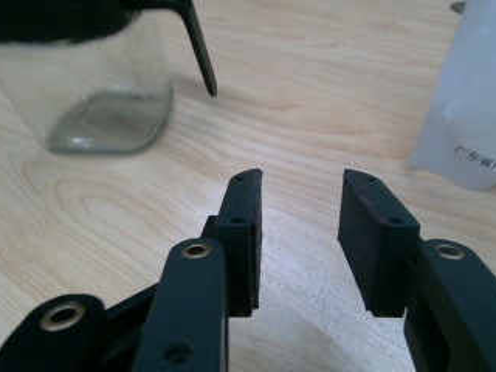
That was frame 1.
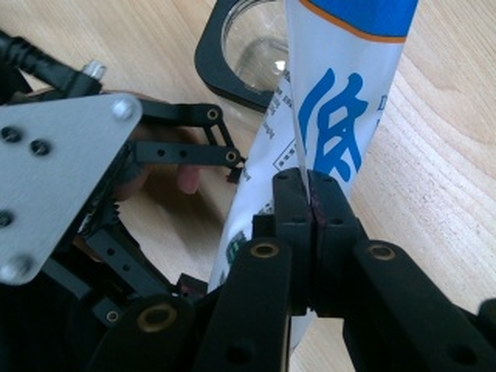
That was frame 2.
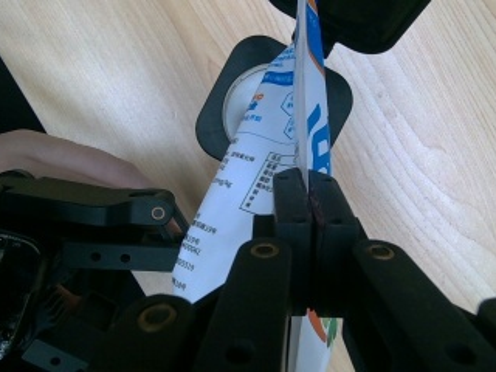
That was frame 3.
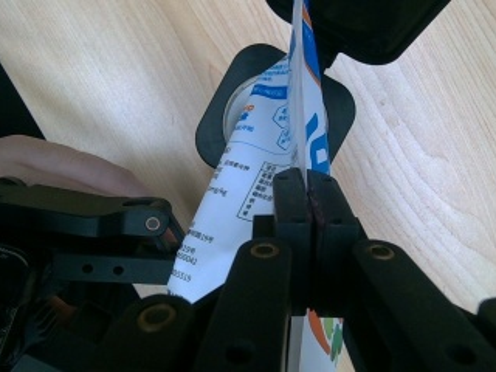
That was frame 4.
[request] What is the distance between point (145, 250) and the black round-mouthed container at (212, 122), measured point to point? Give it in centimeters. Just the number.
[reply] 8.1
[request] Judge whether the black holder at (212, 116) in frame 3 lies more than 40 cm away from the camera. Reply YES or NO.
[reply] NO
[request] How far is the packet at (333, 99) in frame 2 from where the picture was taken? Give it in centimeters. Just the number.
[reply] 10.4
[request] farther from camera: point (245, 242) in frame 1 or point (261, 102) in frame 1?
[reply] point (261, 102) in frame 1
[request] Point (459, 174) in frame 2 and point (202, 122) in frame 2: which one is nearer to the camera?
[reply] point (202, 122) in frame 2
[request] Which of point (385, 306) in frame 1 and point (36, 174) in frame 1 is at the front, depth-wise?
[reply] point (385, 306) in frame 1
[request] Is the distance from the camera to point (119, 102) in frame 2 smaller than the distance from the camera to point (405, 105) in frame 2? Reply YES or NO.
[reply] YES
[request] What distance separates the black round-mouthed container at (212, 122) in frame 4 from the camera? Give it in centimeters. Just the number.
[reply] 18.2
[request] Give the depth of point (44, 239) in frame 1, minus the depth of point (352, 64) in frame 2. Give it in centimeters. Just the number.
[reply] 6.7
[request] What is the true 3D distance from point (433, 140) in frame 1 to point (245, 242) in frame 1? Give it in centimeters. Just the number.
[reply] 13.0
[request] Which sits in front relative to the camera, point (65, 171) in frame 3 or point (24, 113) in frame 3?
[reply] point (65, 171) in frame 3
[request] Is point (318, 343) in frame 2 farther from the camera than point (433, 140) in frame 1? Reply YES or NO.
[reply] YES
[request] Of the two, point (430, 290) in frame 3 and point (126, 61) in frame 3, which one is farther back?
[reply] point (126, 61) in frame 3
